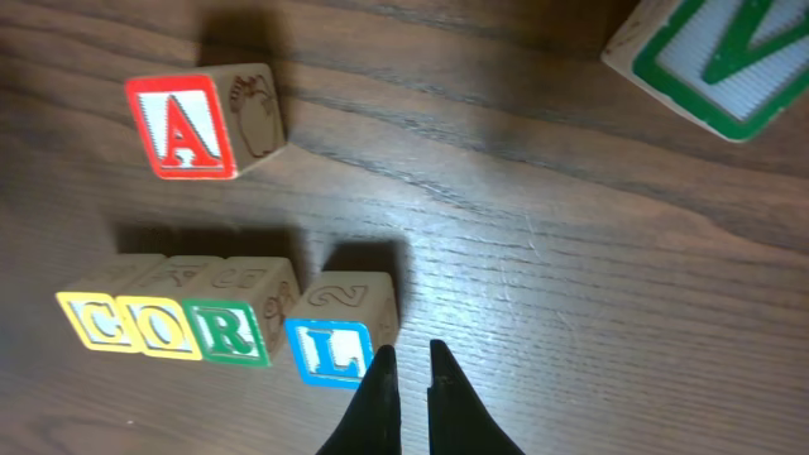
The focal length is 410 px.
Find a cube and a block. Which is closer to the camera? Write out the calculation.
Cube: pixel (341, 322), depth ≈ 13.2 cm
Block: pixel (206, 114), depth ≈ 11.1 cm
Comparison: 11.1 < 13.2
Closer: block
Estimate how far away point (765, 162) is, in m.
0.11
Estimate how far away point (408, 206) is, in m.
0.14
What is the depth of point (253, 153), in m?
0.12
